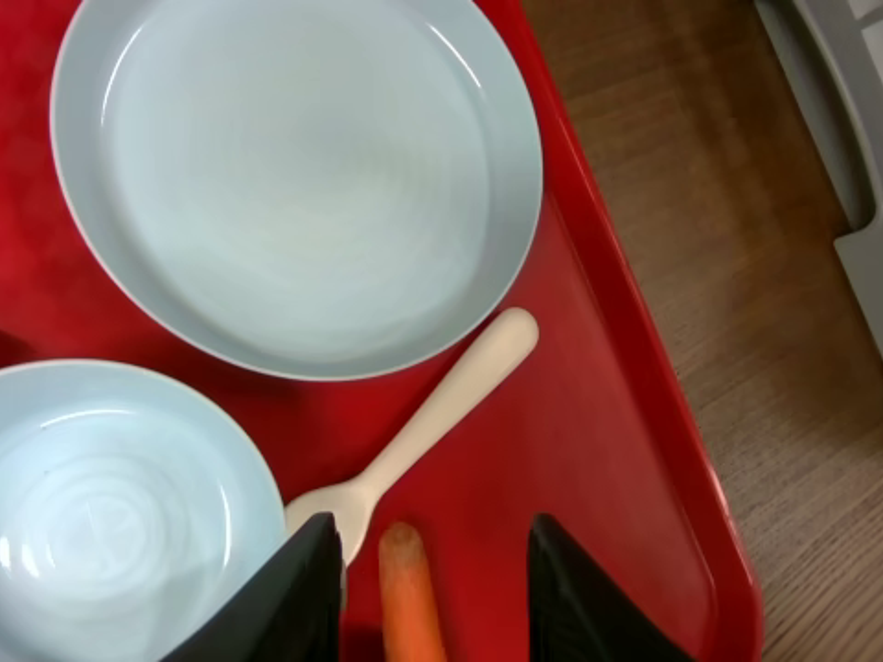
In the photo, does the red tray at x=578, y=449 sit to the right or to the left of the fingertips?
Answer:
Right
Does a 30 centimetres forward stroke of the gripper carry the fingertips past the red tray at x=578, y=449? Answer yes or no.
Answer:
Yes
